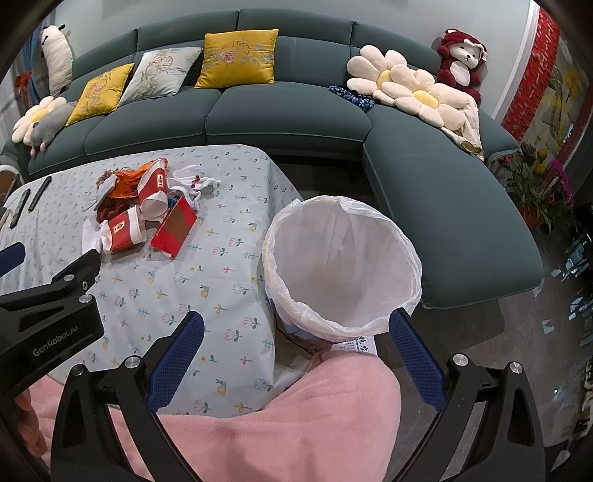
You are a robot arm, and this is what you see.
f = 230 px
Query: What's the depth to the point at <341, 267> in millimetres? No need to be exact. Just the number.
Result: 525
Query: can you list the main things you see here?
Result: there's a green sofa with cushions and plush toys, a table with a patterned cloth and some crumpled red and white packaging, a lined bin, a plant and a black gripper.
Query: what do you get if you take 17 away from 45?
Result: 45 minus 17 is 28.
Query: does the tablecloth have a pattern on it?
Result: yes, it has a small floral print.
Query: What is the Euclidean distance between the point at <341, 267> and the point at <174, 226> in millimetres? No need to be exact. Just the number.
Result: 363
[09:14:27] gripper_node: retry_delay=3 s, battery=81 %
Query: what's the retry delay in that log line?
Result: the retry delay is 3 s.
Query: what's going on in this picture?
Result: a gripper is held over a living room scene with a pile of red and white packaging on a covered table, a bin with a white liner beside it and a big green sofa behind.
